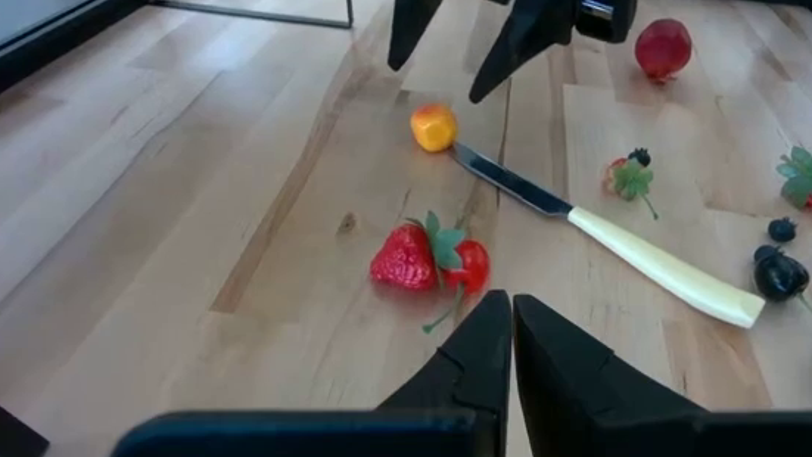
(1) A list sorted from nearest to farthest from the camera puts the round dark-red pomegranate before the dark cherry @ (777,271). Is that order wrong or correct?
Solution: wrong
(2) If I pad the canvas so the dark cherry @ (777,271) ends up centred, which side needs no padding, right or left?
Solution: left
